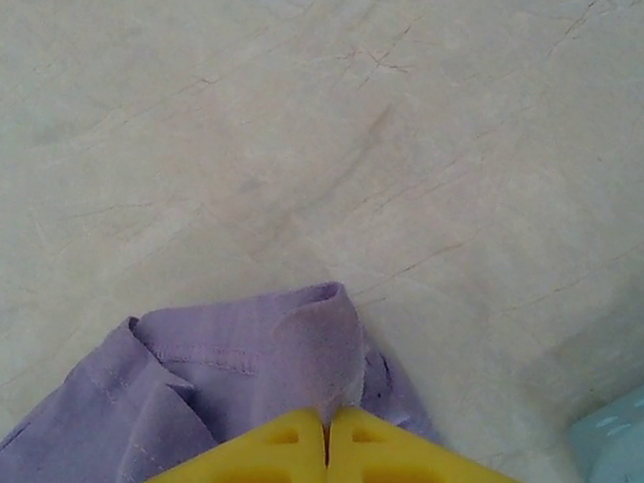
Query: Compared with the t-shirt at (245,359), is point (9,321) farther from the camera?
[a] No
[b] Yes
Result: [b]
